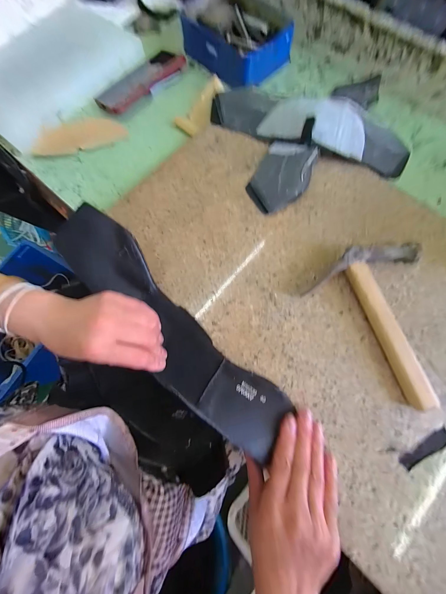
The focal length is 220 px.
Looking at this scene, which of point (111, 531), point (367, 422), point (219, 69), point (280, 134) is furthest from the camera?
point (219, 69)

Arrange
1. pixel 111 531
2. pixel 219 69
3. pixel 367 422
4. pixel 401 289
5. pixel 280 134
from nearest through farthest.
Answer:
pixel 111 531
pixel 367 422
pixel 401 289
pixel 280 134
pixel 219 69

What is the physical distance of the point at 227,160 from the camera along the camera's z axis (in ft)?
1.087

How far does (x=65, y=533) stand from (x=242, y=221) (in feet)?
1.130

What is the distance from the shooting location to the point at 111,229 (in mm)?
238

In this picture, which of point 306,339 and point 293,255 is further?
point 293,255

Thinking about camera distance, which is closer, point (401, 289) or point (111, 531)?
point (111, 531)

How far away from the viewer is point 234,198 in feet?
1.029

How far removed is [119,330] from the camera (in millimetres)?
203

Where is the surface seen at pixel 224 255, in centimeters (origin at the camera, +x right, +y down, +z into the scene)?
(0.1, -5.5, 29.1)

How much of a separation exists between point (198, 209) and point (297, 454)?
318 mm

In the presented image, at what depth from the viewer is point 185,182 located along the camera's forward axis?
12.70 inches

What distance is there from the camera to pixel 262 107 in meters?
0.331

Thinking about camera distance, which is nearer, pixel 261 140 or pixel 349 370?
pixel 349 370

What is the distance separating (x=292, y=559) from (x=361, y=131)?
492mm

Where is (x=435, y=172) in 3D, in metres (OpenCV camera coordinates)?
(0.329, -0.194, 0.338)

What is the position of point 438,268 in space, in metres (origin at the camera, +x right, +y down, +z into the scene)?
(0.269, -0.035, 0.272)

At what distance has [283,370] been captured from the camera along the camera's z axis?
254mm

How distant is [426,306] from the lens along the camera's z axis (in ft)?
0.869

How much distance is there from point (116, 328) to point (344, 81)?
0.551 meters

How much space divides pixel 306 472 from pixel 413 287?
0.808 ft

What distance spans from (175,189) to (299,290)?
0.227 meters

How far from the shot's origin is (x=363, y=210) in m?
0.302
